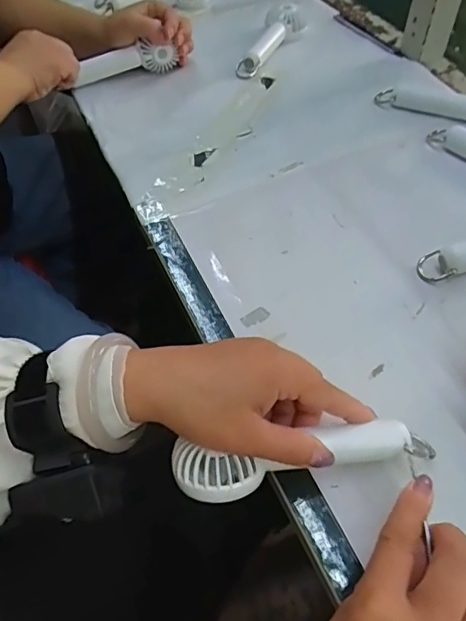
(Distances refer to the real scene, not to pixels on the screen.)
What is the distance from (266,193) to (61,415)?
0.305m

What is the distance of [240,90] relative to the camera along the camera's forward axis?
623 millimetres

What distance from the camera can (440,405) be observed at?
36.7 cm

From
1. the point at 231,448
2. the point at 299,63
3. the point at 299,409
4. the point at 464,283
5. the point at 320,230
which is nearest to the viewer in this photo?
the point at 231,448

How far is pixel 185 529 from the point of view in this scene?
1.649 feet

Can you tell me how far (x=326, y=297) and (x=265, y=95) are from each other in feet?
1.040

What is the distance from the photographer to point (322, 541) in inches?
12.30

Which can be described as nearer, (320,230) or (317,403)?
(317,403)

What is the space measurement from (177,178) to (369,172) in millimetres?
200

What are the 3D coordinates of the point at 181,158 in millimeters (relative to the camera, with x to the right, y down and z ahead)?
(-55, -163, 544)

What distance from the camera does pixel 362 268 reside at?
445 millimetres

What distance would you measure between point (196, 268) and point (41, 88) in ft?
0.880

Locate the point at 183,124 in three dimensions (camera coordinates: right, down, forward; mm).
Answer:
(-56, -211, 574)

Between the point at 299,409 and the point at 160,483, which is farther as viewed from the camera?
the point at 160,483

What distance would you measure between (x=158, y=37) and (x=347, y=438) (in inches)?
20.65

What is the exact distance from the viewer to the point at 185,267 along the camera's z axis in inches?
17.80

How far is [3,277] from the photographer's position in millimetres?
684

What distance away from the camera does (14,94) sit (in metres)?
0.506

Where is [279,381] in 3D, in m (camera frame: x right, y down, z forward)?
(0.027, 0.041, 0.294)

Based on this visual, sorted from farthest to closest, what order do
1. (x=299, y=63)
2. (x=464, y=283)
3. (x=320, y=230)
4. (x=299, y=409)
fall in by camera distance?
(x=299, y=63)
(x=320, y=230)
(x=464, y=283)
(x=299, y=409)

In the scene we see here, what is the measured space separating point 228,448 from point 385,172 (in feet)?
1.190

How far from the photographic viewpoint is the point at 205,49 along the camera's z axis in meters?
0.665

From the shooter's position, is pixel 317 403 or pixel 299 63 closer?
pixel 317 403
